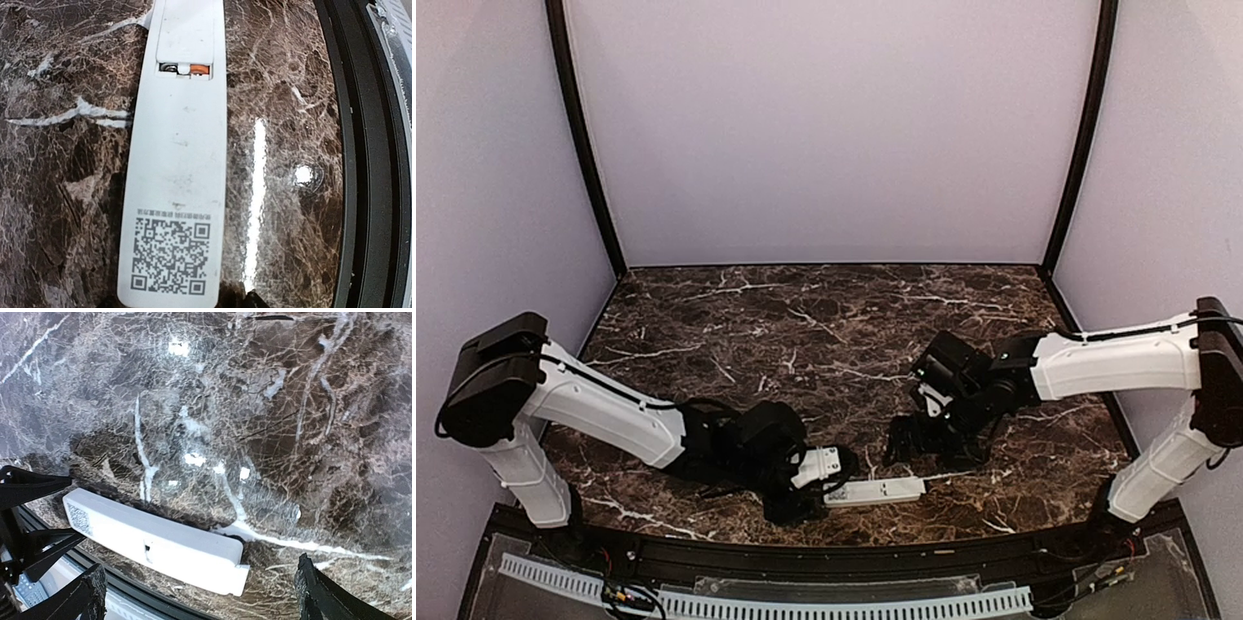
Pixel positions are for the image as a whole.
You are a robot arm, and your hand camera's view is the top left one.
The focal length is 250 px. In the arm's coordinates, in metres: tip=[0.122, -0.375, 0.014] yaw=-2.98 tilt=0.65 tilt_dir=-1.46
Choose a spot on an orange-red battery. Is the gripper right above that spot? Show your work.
Orange-red battery: pixel (198, 68)
Going straight down, the gripper lands at: (182, 306)
Offset right in the picture: about 0.008 m
Offset up in the picture: about 0.095 m
Picture right, in the arm's axes = (cos(yaw), sin(yaw)) = (cos(-2.98), sin(-2.98)) = (-0.987, -0.161)
Picture up, in the arm's axes = (-sin(yaw), cos(yaw)) = (0.161, -0.987)
Move = offset right * picture right + offset up * picture up = 0.008 * (-0.987, -0.161) + 0.095 * (0.161, -0.987) = (0.007, -0.095) m
Target = tip + move = (0.122, -0.375) + (0.007, -0.095) = (0.129, -0.470) m
Distance to move = sqrt(0.007^2 + (-0.095)^2) = 0.095 m
Lined up (within 0.02 m)? 0.095 >= 0.02, so no
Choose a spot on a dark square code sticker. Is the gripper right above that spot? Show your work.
Dark square code sticker: pixel (169, 255)
Going straight down, the gripper lands at: (182, 306)
Offset right in the picture: about -0.004 m
Offset up in the picture: about 0.024 m
Picture right, in the arm's axes = (cos(yaw), sin(yaw)) = (cos(-2.98), sin(-2.98)) = (-0.987, -0.161)
Picture up, in the arm's axes = (-sin(yaw), cos(yaw)) = (0.161, -0.987)
Move = offset right * picture right + offset up * picture up = -0.004 * (-0.987, -0.161) + 0.024 * (0.161, -0.987) = (0.008, -0.023) m
Target = tip + move = (0.122, -0.375) + (0.008, -0.023) = (0.130, -0.398) m
Distance to move = sqrt(0.008^2 + (-0.023)^2) = 0.024 m
Lined up (within 0.02 m)? 0.024 >= 0.02, so no
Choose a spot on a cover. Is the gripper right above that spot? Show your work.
Cover: pixel (185, 32)
Going straight down, the gripper lands at: (182, 306)
Offset right in the picture: about 0.004 m
Offset up in the picture: about 0.116 m
Picture right, in the arm's axes = (cos(yaw), sin(yaw)) = (cos(-2.98), sin(-2.98)) = (-0.987, -0.161)
Picture up, in the arm's axes = (-sin(yaw), cos(yaw)) = (0.161, -0.987)
Move = offset right * picture right + offset up * picture up = 0.004 * (-0.987, -0.161) + 0.116 * (0.161, -0.987) = (0.015, -0.115) m
Target = tip + move = (0.122, -0.375) + (0.015, -0.115) = (0.137, -0.490) m
Distance to move = sqrt(0.015^2 + (-0.115)^2) = 0.116 m
Lined up (within 0.02 m)? 0.116 >= 0.02, so no
